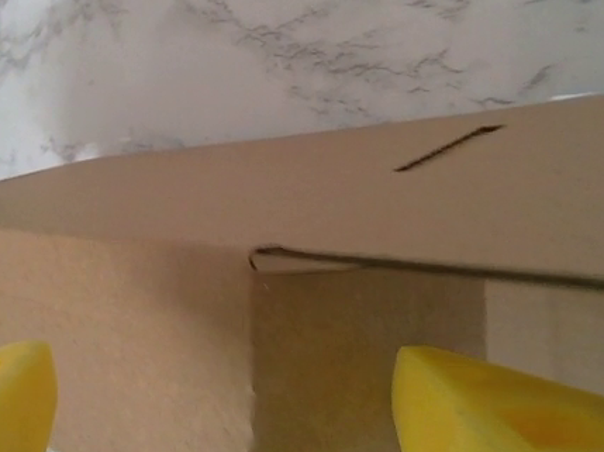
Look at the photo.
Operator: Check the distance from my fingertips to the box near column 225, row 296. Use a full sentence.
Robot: The Euclidean distance from the gripper fingertips to the box near column 225, row 296 is 1.4 centimeters.
